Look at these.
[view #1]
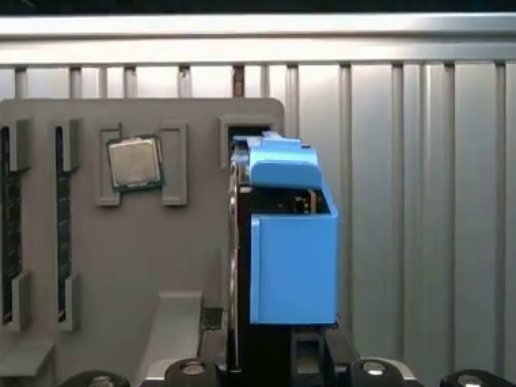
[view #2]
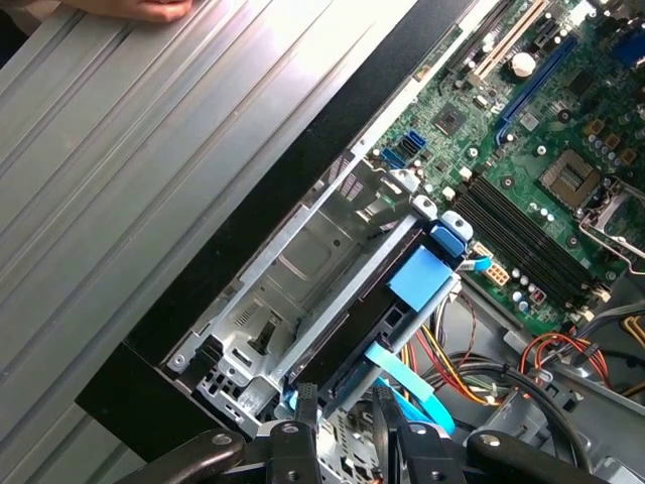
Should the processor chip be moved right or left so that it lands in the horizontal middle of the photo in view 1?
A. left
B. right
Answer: B
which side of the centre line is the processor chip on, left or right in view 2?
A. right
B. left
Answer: A
